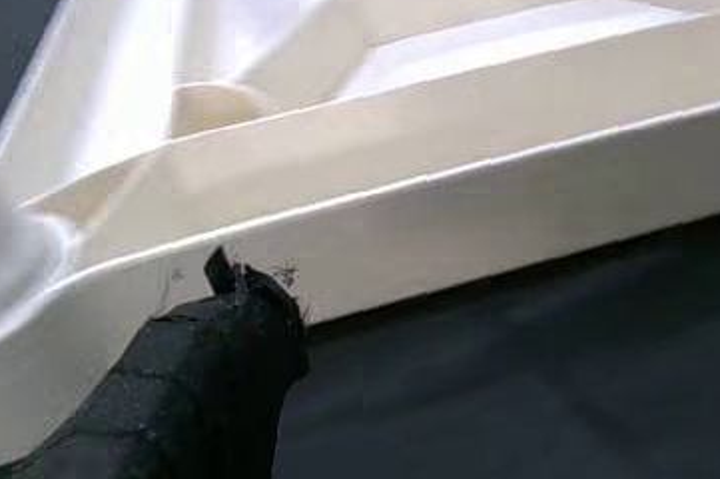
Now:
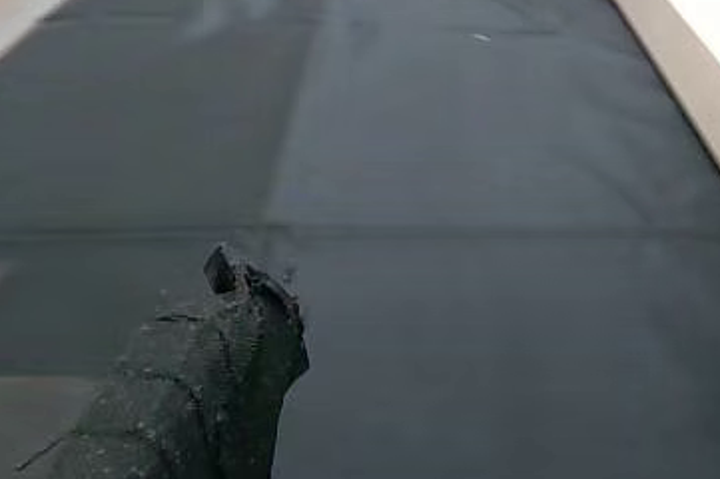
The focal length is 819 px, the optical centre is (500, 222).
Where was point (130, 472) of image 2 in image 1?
on the gripper
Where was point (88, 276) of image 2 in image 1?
out of view
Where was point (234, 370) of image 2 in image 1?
on the gripper
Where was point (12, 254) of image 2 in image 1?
out of view
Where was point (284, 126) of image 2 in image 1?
out of view
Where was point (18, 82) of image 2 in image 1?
out of view
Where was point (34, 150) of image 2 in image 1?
out of view
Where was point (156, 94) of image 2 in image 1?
out of view
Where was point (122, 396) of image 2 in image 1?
on the gripper
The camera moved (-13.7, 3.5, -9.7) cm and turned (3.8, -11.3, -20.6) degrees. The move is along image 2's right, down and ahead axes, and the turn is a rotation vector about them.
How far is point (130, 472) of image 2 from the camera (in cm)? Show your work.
Match in image 1: it moves with the camera, so can't triangulate
Estimated depth: about 6.2 cm
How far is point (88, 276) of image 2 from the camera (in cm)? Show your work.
Match in image 1: out of view, so can't triangulate
Estimated depth: about 24.3 cm
